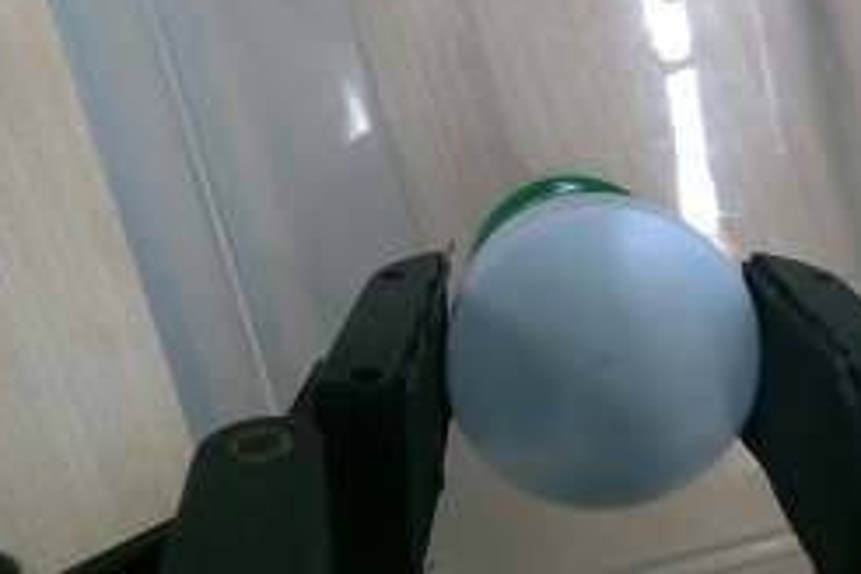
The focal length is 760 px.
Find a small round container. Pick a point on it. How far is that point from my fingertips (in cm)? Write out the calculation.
Where the fingertips would meet: at (591, 309), depth: about 11.2 cm
Small round container: at (603, 362), depth: about 8.9 cm
Ahead = object depth - fingertip depth = 8.9 - 11.2 = -2.3 cm
Right of the fingertips: about 0.0 cm
Down from the fingertips: about 0.5 cm
Distance = sqrt(ahead^2 + right^2 + down^2) = sqrt((-2.3)^2 + 0.0^2 + 0.5^2) = 2.4 cm
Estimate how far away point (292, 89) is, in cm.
16.6
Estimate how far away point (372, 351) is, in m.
0.08
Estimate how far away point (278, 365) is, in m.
0.18
